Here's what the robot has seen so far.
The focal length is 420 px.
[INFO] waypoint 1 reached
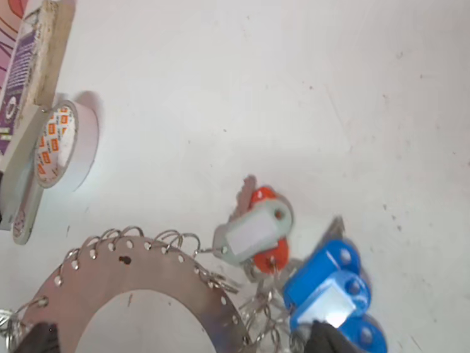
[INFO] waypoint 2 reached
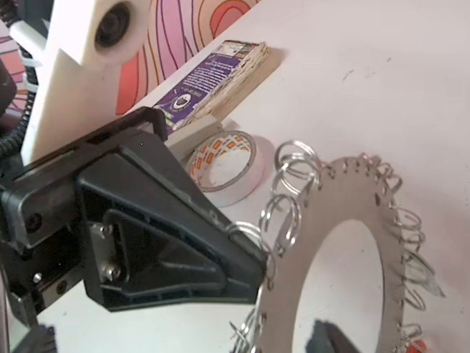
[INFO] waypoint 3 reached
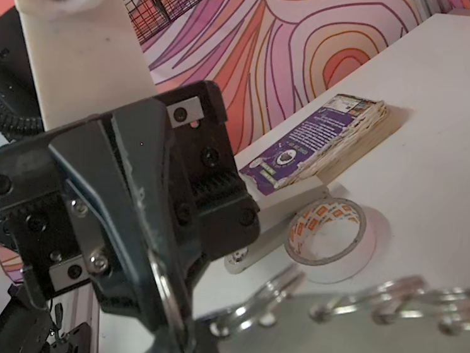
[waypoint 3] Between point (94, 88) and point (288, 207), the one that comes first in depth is point (94, 88).
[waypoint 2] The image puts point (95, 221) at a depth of 0.175 metres.
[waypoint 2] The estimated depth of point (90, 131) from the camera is 0.194 metres.
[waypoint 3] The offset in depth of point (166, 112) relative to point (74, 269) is -0.027 metres.
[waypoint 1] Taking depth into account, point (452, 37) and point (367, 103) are 0.050 metres apart.
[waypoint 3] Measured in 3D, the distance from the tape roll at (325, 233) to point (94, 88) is 0.383 metres.
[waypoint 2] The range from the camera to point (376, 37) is 0.561 metres.
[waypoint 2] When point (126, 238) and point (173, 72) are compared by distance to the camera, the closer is point (126, 238).
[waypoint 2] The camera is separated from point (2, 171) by 0.194 metres.
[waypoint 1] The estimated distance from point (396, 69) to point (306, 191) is 0.080 metres.
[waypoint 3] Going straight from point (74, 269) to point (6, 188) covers 0.046 metres.
